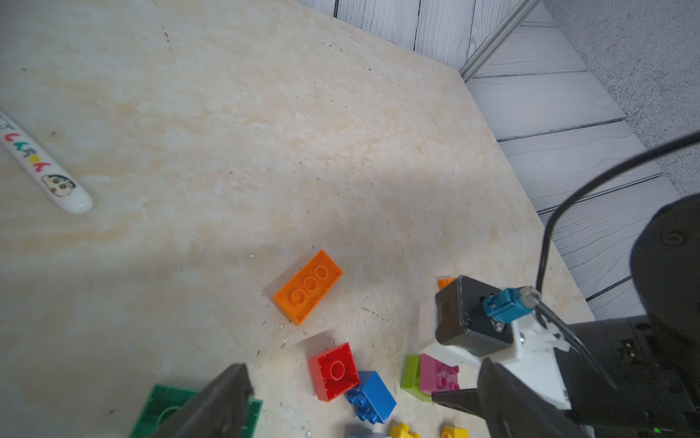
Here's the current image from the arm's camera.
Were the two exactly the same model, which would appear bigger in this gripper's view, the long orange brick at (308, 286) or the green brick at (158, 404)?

the green brick

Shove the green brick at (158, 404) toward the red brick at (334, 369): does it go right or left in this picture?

right

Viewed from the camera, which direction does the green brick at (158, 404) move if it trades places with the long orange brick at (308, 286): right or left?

right

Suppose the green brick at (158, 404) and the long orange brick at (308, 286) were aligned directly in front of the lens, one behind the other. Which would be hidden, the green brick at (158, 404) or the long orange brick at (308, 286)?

the long orange brick

